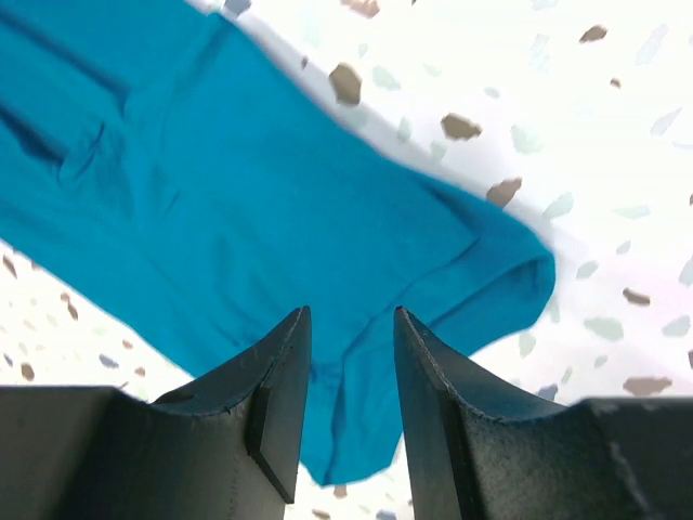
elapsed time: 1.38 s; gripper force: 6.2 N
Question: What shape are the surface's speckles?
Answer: Irregular, angular chips.

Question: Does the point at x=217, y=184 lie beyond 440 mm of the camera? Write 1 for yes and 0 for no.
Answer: 0

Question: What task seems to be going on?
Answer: The gripper seems to be handling or folding a piece of blue fabric.

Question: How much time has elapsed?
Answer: The elapsed time is 1.38 s.

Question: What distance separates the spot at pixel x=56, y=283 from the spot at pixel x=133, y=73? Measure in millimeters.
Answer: 182

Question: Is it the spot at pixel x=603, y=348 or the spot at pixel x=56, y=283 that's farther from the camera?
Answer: spot at pixel x=56, y=283

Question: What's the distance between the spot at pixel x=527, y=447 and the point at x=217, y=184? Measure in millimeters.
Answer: 232

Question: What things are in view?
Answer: A cloth, a speckled surface and two gripper fingers.

